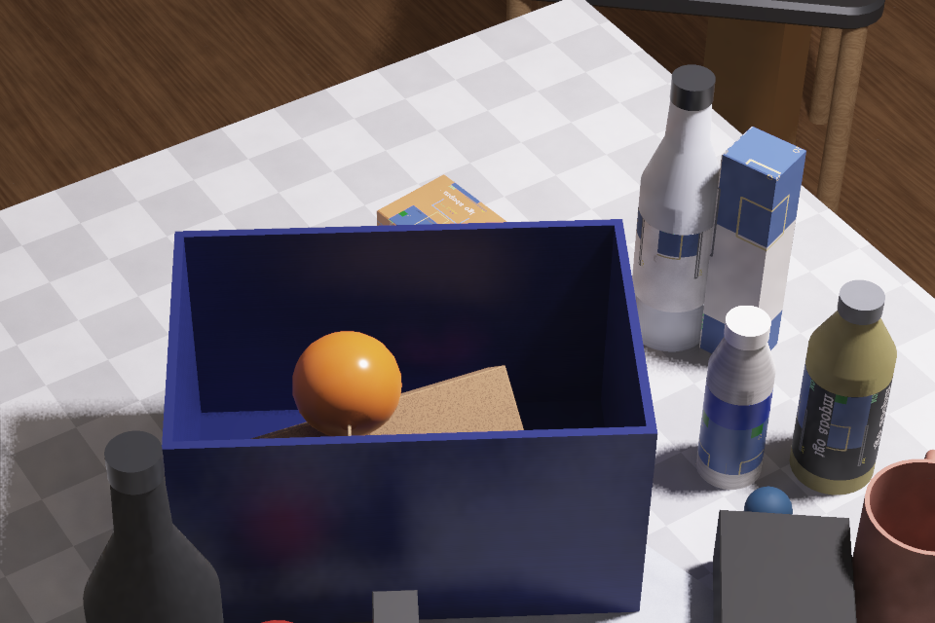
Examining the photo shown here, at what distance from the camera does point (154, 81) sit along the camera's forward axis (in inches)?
122.34

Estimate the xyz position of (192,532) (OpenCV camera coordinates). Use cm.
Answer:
(-17.2, 13.8, 139.1)

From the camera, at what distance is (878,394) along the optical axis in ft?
4.888

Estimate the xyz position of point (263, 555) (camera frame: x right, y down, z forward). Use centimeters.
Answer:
(-12.9, 15.4, 140.9)

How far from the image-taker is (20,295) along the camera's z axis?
1.689 metres

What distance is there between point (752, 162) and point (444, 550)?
346mm

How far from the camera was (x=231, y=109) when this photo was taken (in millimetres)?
3063

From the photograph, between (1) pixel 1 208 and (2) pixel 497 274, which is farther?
(1) pixel 1 208

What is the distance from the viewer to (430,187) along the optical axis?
5.470ft

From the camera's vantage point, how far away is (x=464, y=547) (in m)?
1.415

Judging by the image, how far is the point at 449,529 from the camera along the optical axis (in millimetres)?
1402

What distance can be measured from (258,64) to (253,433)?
162.5cm

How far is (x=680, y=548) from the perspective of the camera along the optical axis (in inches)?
59.56

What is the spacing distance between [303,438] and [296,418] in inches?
9.68

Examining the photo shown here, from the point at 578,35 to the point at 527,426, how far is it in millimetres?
482

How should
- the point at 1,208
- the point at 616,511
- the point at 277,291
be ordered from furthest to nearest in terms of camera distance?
1. the point at 1,208
2. the point at 277,291
3. the point at 616,511

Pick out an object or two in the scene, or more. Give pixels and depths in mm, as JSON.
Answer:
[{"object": "bottle", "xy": [844, 393], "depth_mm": 1483}]
